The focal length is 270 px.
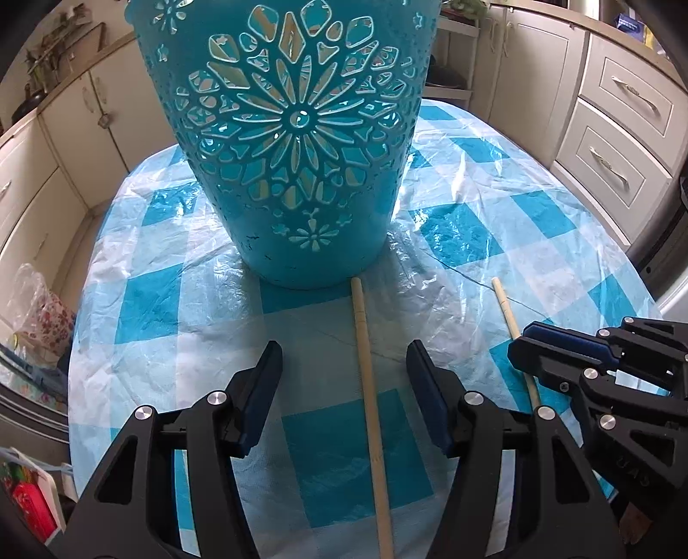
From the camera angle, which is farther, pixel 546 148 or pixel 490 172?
pixel 546 148

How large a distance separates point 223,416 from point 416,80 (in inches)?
5.13

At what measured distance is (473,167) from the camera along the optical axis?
8.89 inches

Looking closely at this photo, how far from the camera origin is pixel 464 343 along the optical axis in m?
0.126

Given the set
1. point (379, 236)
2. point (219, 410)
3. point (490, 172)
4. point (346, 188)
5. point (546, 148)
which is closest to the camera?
point (219, 410)

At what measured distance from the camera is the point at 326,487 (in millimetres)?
87

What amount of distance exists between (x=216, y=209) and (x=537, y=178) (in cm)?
30.5

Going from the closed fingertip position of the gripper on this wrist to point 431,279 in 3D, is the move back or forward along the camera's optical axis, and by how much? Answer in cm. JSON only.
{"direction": "forward", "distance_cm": 2.0}

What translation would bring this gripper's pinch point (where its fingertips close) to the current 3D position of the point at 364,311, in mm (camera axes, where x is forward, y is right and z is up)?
(7, 12, 18)

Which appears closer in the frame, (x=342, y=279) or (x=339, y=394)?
(x=339, y=394)

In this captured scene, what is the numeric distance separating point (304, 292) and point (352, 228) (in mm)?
50

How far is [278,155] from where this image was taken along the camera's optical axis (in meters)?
0.077

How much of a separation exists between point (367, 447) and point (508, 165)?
0.969 feet

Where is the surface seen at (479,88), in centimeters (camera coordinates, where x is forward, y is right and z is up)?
(69.8, 51.1, 71.4)

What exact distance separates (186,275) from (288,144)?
0.418ft

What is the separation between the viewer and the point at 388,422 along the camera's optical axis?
0.346 ft

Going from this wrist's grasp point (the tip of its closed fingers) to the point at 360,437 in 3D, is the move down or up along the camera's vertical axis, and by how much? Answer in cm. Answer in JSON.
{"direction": "down", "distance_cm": 3.5}

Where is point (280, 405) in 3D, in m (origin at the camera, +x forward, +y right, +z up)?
(0.111, -0.029, -0.059)

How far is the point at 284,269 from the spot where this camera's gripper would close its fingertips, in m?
0.050

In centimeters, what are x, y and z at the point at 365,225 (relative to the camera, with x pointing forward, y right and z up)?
(12.3, 1.1, 2.5)

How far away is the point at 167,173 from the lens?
9.21 inches

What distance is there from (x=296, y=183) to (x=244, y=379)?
2.89 inches

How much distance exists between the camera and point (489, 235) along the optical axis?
17.2cm

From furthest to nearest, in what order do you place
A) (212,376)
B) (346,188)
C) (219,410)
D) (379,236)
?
1. (379,236)
2. (212,376)
3. (346,188)
4. (219,410)

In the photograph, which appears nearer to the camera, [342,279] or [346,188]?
[346,188]

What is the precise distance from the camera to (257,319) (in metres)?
0.138

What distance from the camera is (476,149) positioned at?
0.249m
